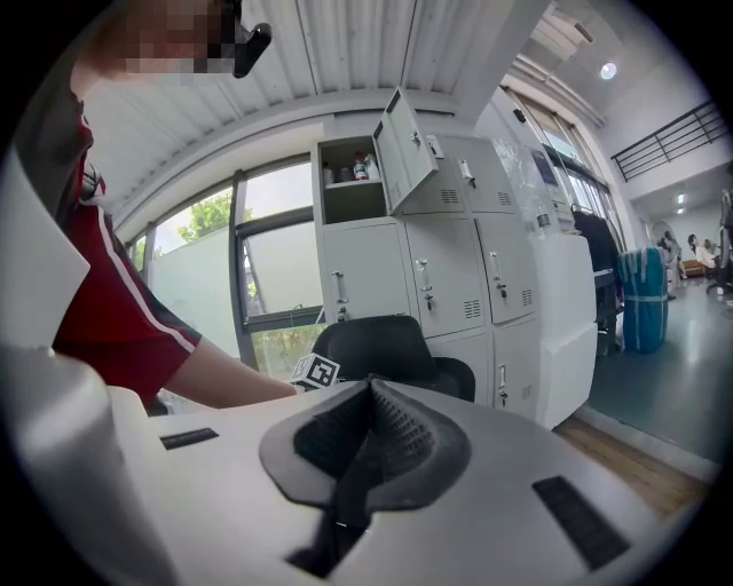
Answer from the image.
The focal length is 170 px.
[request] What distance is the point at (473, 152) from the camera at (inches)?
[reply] about 24.8 in
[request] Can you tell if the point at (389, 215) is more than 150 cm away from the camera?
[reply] no
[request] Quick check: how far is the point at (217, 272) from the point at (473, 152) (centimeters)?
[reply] about 212.8 cm
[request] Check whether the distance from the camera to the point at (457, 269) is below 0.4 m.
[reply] no
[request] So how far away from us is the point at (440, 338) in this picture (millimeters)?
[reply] about 597 mm
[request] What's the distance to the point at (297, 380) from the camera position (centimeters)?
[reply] about 30.8 cm
